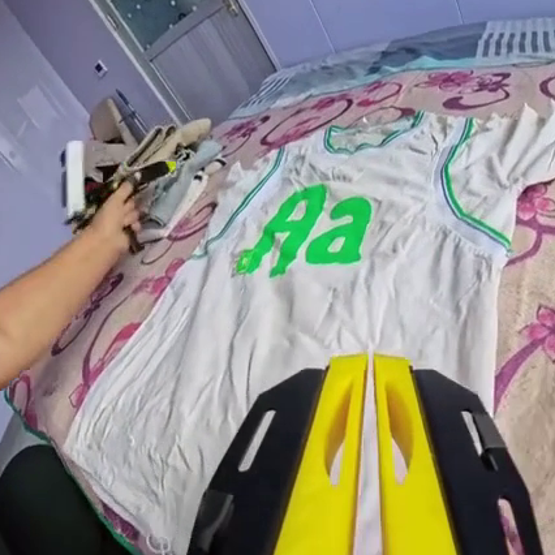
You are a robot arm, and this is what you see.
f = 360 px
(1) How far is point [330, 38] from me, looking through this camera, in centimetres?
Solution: 135.6
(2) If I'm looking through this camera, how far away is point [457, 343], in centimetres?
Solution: 25.7
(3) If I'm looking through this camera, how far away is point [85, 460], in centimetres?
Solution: 41.0
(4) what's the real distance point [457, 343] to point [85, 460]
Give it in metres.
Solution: 0.459
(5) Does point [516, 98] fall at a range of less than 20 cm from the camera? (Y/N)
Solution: N
